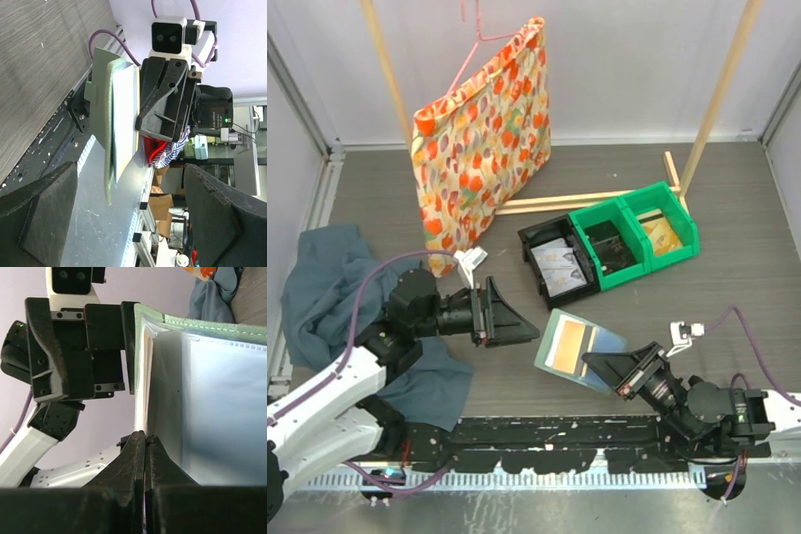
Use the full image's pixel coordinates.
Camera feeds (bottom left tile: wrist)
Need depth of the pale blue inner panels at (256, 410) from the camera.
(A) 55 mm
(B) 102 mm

B

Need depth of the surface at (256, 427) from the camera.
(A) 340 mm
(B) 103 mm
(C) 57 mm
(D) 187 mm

B

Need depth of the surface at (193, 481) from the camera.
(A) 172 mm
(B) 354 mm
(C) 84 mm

C

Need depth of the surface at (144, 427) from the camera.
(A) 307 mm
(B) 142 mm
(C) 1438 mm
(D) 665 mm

B

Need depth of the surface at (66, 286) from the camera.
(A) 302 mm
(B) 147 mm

A

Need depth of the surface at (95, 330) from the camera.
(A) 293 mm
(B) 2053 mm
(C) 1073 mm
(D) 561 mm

A

